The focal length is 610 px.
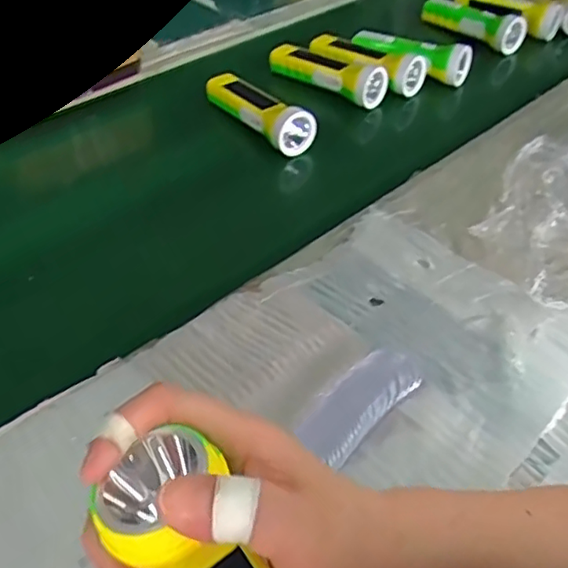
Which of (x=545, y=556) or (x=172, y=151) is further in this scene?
(x=172, y=151)

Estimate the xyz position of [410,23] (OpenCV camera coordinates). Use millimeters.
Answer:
(171, -352, 821)

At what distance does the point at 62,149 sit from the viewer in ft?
2.261

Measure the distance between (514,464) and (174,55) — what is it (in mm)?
568

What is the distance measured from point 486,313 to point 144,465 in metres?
0.377

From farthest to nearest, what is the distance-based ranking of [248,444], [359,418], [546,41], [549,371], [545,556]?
[546,41]
[549,371]
[359,418]
[545,556]
[248,444]

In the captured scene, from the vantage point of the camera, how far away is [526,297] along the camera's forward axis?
1.713ft

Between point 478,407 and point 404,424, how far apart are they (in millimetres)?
62

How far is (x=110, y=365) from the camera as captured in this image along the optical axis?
0.479 metres

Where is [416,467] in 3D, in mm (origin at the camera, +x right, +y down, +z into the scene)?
(94, 131, 432)

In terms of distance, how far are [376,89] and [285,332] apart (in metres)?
0.317

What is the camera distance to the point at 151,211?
0.732 meters

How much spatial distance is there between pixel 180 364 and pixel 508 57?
1.713ft

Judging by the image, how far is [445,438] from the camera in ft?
1.471

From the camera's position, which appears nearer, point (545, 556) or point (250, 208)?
point (545, 556)

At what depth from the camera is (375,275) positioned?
54.5 cm

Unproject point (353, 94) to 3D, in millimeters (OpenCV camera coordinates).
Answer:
(76, -208, 667)

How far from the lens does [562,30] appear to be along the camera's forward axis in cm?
68.7

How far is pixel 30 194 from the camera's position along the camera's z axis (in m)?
0.692

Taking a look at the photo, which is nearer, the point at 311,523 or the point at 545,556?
the point at 311,523

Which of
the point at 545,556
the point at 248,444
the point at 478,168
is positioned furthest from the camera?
the point at 478,168

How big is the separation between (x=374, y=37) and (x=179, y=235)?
1.071 feet

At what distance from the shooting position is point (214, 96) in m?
0.667
